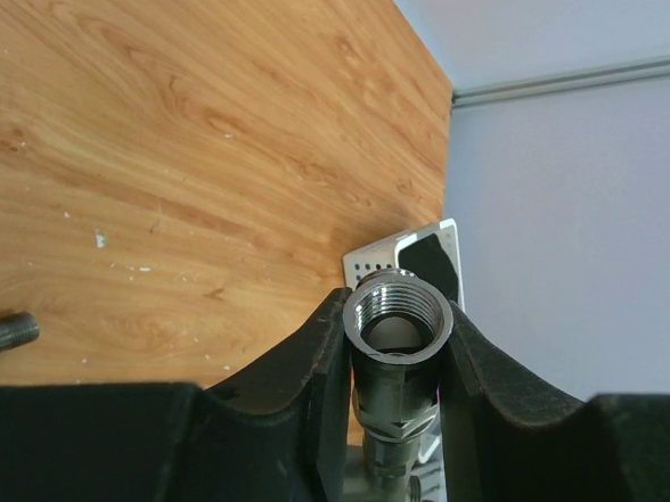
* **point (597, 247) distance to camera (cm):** 81
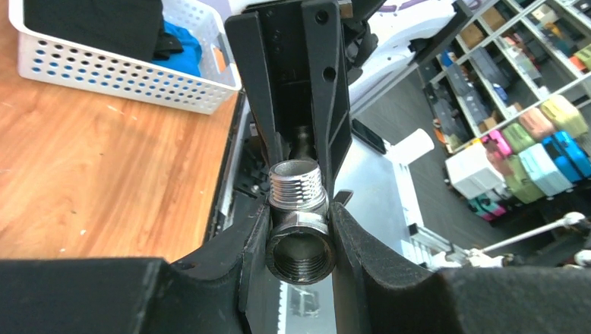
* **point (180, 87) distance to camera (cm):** 50
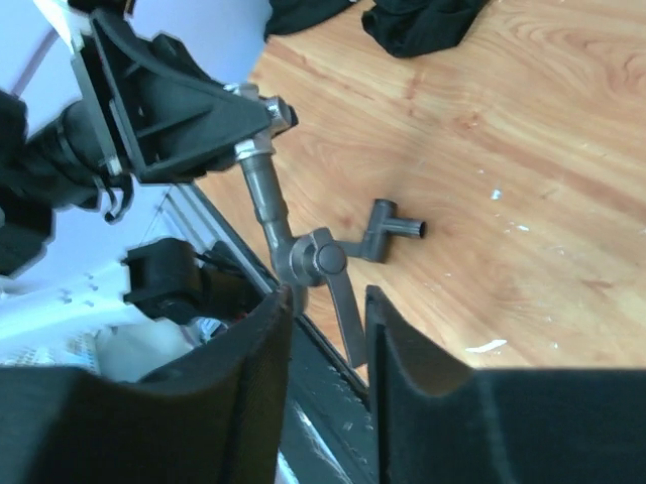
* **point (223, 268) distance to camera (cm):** 58
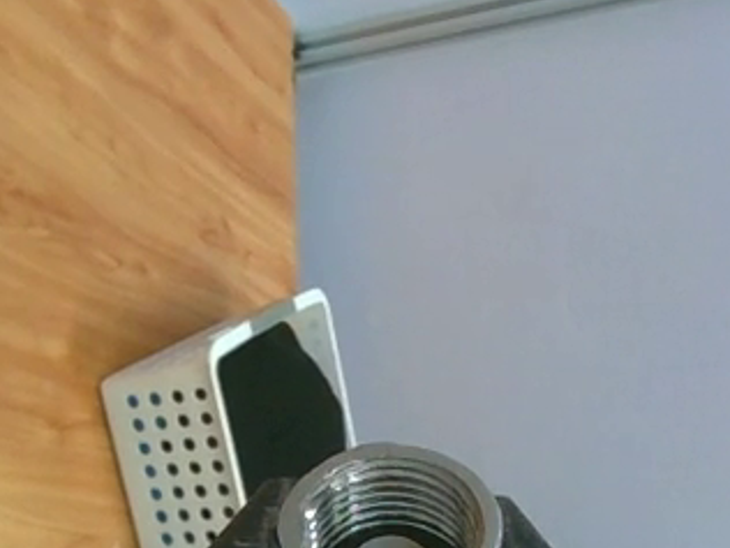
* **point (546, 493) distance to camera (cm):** 88
